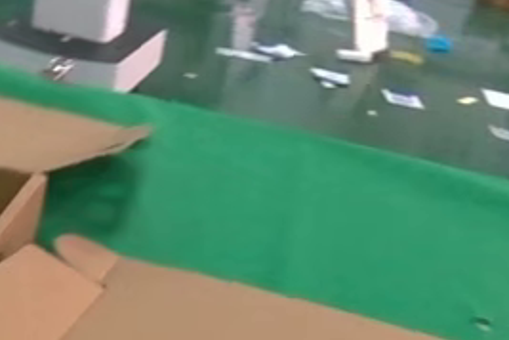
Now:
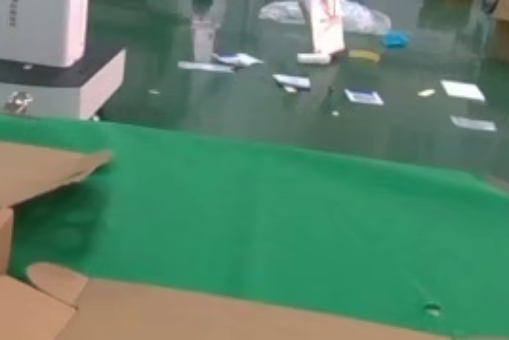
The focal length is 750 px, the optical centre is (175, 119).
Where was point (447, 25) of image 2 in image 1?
[492, 34]
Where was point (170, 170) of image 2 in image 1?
[210, 152]
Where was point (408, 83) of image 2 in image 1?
[449, 88]
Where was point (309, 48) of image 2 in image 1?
[351, 45]
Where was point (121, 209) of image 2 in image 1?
[156, 187]
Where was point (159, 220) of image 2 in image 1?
[195, 202]
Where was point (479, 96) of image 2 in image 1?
out of view
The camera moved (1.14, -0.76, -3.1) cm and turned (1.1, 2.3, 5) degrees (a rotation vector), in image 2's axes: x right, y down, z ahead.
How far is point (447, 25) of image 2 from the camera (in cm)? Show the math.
Same point in image 1: (492, 34)
Lens distortion: small
Corrected for the turn = (492, 34) rotated by (-1.1, -2.3, -5) degrees = (449, 24)
Disparity in x = 449 - 447 = 2 px, too small to triangulate
Depth: about 548.5 cm
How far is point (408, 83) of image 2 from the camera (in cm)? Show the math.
Same point in image 1: (449, 88)
Lens distortion: small
Corrected for the turn = (449, 88) rotated by (-1.1, -2.3, -5) degrees = (412, 81)
Disparity in x = 412 - 408 = 4 px, too small to triangulate
Depth: about 402.1 cm
